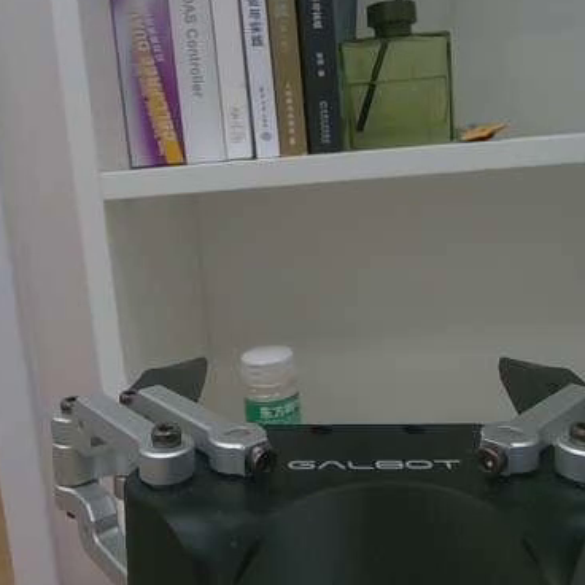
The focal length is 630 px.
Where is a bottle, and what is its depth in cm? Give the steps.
Position in the image: (267, 375)
Opposite edges: (247, 388), (296, 383)
Size in the image = sqrt((296 - 247)**2 + (388 - 383)**2) = 49 px
Real size ~ 3.6 cm
Distance from the camera = focal length * real size / size in the image = 630 * 3.6 / 49 = 46.3 cm
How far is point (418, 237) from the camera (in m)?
0.653
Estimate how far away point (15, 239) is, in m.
0.684
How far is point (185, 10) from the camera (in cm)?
45.7
